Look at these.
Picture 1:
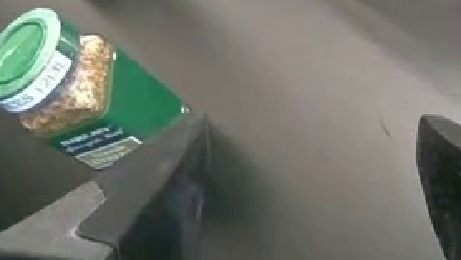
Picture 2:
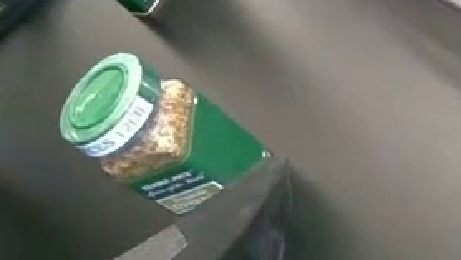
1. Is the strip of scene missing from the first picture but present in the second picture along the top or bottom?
top
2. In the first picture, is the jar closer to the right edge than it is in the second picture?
no
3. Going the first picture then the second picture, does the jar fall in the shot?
yes
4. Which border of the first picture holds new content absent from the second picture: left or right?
right
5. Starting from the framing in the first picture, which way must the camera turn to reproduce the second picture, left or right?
left
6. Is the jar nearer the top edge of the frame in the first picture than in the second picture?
yes
